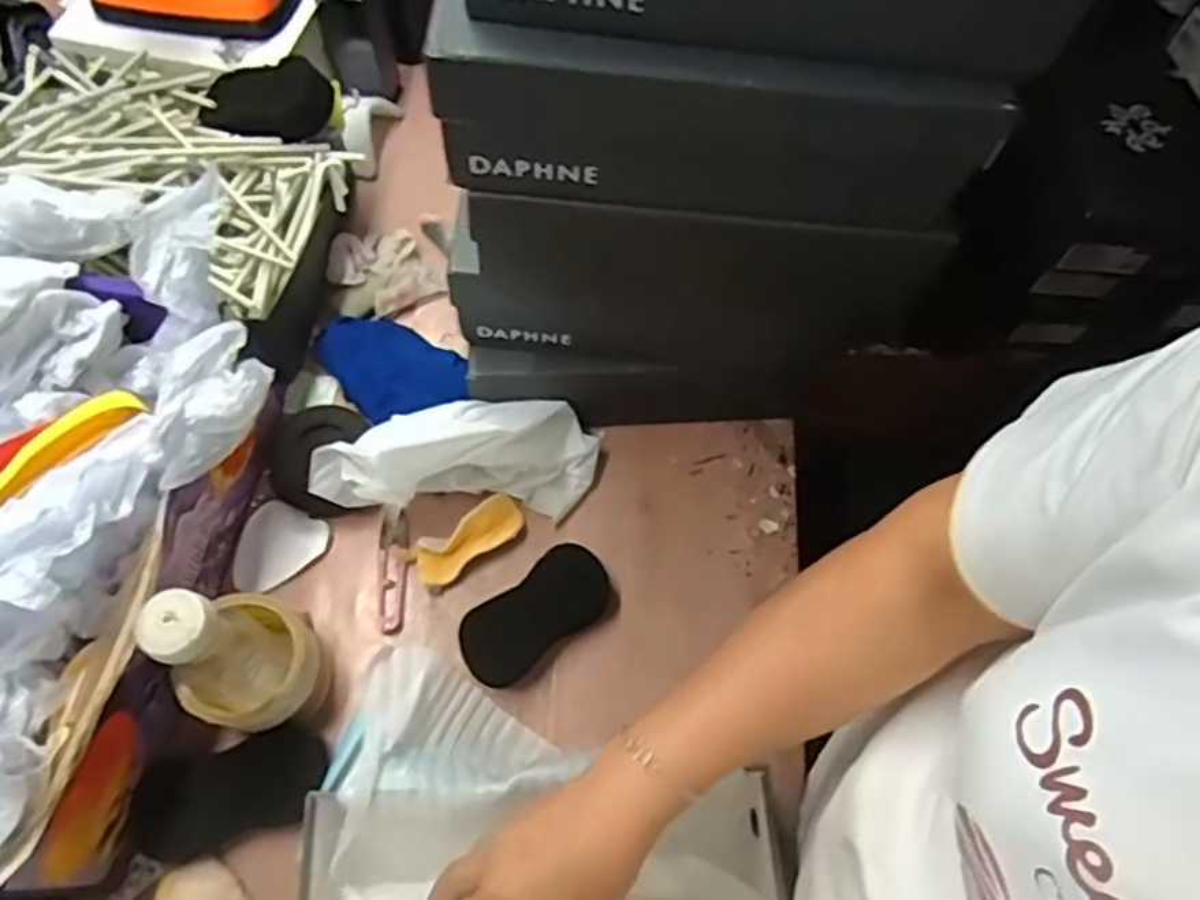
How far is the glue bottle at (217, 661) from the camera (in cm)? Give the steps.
Edge pixels: (136, 647), (322, 647)
True size ≈ 12.4 cm
Apparent size = 322 − 136 = 186 px
Focal length ≈ 810 px
Depth = focal length × true size ÷ apparent size = 810 × 12.4 ÷ 186 = 54.0 cm
